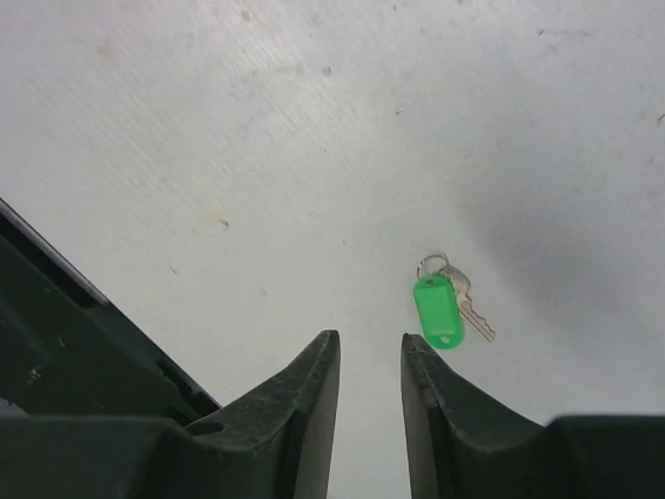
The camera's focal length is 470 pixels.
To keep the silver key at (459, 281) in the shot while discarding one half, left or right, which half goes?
left
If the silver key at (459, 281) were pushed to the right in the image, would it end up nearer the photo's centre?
no
